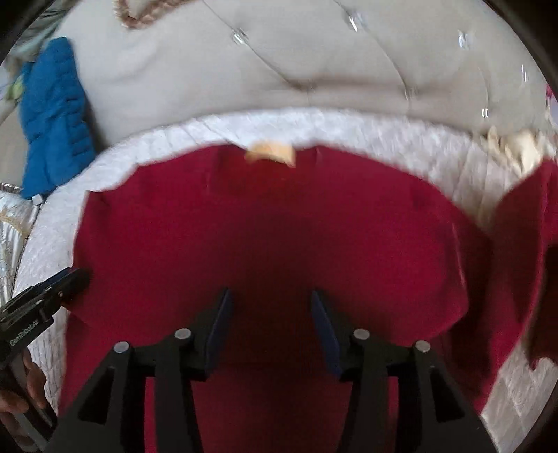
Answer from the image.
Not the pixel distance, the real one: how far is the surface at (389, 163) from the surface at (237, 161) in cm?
15 centimeters
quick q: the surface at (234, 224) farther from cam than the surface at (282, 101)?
Nope
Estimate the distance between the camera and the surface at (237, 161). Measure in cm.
20 centimeters
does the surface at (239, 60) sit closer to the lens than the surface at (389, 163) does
Nope
